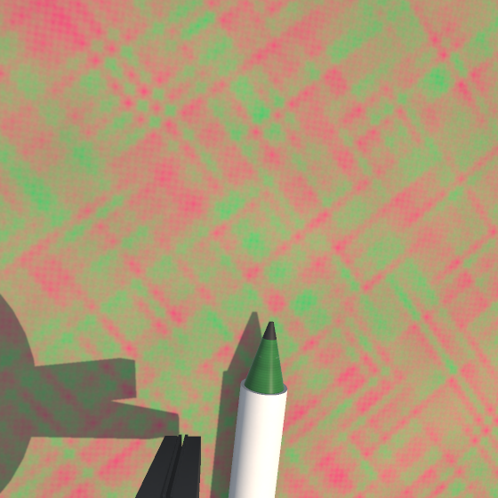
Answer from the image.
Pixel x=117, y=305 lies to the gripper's left.
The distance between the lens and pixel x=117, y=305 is 126 mm.
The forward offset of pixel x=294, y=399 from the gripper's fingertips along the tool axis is 15 mm.
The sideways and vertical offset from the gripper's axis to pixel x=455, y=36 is 75 mm to the right and 108 mm up.
